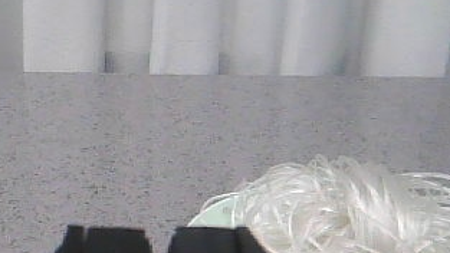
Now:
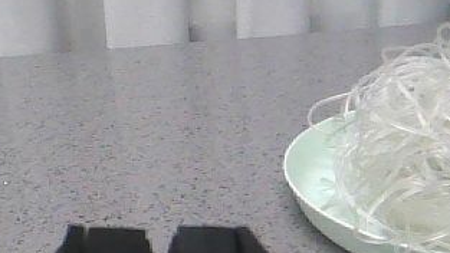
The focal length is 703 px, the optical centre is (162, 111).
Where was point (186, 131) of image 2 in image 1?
[91, 189]
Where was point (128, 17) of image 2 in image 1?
[46, 42]
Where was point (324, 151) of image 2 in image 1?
hidden
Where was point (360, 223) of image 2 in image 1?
out of view
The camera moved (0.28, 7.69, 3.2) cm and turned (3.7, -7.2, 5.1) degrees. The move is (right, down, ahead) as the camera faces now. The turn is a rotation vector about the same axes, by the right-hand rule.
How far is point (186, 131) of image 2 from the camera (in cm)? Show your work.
Same point in image 1: (91, 189)
Lens distortion: small
With the camera's turn undone = (91, 189) rotated by (-3.7, 7.2, -5.1) degrees = (189, 237)
Parallax in y = 237 − 131 = 106 px
Pixels from centre = 237 − 111 = 126 px
Depth = (focal length × move down − pixels from centre × move ahead) / parallax = (703 × 7.69 − 126 × 3.2) / 106 = (5406.07 − 403.2) / 106 = 5002.87 / 106 = 47.2 cm
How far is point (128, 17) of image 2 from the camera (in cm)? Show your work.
Same point in image 1: (46, 42)
Lens distortion: small
With the camera's turn undone = (46, 42) rotated by (-3.7, 7.2, -5.1) degrees = (132, 95)
Parallax in y = 95 − 17 = 78 px
Pixels from centre = 95 − 111 = -16 px
Depth = (focal length × move down − pixels from centre × move ahead) / parallax = (703 × 7.69 − (-16) × 3.2) / 78 = (5406.07 − (-51.2)) / 78 = 5457.27 / 78 = 70.0 cm
